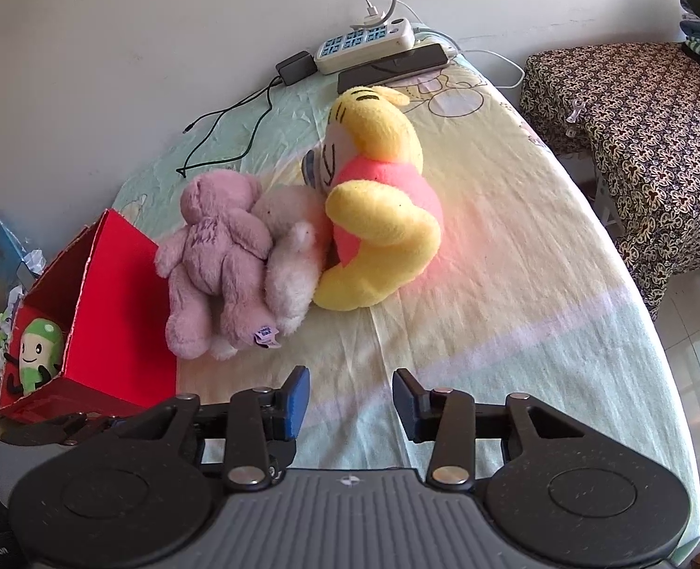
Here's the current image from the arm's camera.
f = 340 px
Query: From the camera, how far is pixel column 219, row 236, in inches? Round it.
Result: The camera is 10 in from pixel column 219, row 236.
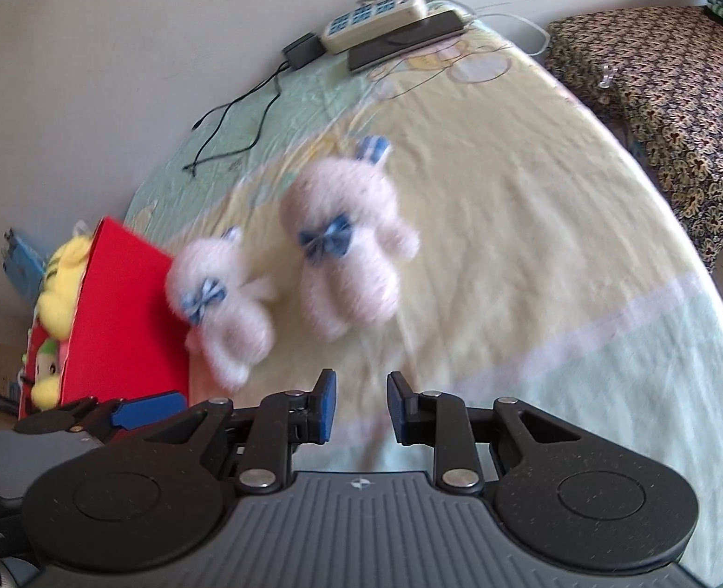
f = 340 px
Query: From the camera, how far is pixel column 193, row 281, in inches? Round it.
Result: The camera is 10 in from pixel column 193, row 281.
